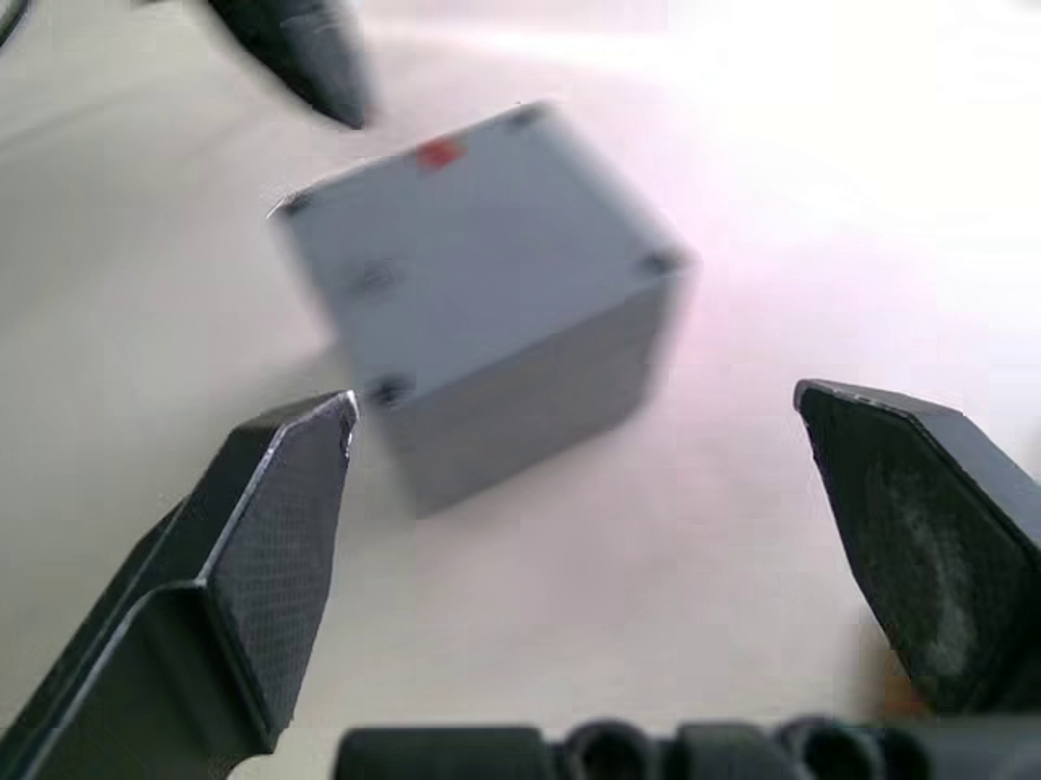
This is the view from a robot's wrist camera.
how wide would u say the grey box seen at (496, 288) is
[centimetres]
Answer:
Approx. 7.2 cm
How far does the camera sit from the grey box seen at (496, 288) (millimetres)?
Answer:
Approx. 137 mm
